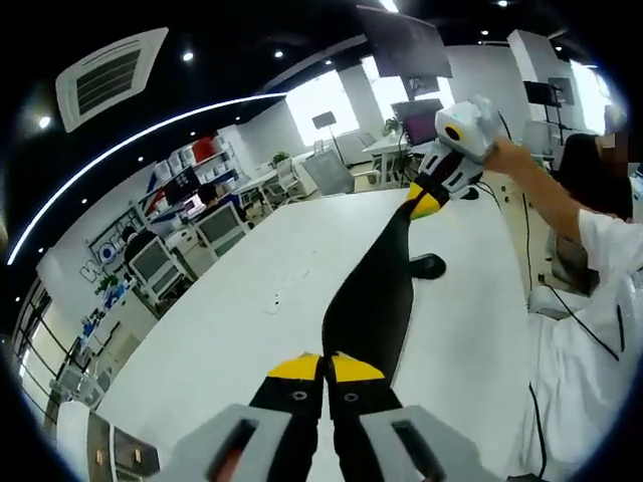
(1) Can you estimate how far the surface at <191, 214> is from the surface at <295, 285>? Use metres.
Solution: 2.748 meters.
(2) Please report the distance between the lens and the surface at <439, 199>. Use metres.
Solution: 0.243 meters.
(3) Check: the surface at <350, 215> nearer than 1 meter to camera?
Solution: Yes.
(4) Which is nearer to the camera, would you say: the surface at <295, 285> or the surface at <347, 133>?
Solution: The surface at <295, 285>.
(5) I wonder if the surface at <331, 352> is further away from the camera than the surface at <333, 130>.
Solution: No.
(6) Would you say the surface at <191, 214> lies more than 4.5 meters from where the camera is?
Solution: No.
